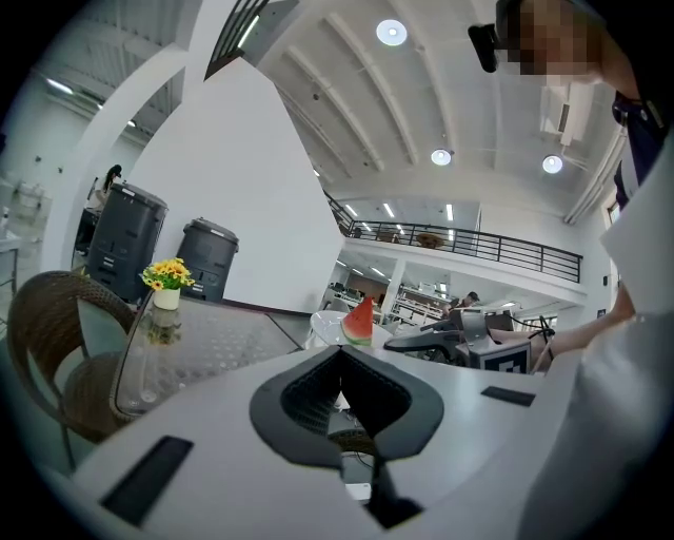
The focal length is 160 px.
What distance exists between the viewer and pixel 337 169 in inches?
255.98

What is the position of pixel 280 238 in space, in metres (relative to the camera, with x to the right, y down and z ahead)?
(-0.987, -0.519, 2.614)

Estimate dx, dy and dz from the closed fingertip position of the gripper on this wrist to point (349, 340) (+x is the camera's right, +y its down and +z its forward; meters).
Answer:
(0.009, 0.058, 0.126)

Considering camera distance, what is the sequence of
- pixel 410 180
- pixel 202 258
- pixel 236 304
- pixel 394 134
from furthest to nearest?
pixel 410 180, pixel 394 134, pixel 236 304, pixel 202 258

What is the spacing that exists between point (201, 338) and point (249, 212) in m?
2.180

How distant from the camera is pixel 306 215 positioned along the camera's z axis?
9.463ft

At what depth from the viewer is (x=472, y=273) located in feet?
11.249

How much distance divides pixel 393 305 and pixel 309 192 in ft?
11.996

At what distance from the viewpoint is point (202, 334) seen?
0.411 m

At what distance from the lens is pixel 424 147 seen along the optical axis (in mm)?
4233

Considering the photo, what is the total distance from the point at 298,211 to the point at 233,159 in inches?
52.81

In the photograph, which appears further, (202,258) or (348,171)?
(348,171)

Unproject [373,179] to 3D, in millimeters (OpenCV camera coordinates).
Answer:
(1442, -3675, 5963)

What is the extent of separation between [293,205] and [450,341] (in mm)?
2870

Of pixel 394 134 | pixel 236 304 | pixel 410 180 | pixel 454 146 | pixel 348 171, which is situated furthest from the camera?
pixel 348 171

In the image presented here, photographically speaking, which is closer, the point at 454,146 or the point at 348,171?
the point at 454,146

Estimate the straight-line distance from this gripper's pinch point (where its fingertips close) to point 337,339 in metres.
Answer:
0.133

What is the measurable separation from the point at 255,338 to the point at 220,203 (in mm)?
2067

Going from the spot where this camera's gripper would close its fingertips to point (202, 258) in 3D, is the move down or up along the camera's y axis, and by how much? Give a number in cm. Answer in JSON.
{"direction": "up", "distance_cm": 14.8}

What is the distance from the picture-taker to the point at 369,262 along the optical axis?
6.870 meters

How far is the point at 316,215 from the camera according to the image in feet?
9.996

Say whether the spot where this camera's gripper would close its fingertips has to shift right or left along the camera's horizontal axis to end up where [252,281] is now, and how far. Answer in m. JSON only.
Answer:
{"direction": "left", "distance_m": 1.423}

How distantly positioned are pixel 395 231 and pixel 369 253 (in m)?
1.268

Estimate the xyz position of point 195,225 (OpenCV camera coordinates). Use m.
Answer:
(-1.292, -0.398, 1.126)

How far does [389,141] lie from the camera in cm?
462.9

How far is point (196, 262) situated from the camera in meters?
1.173
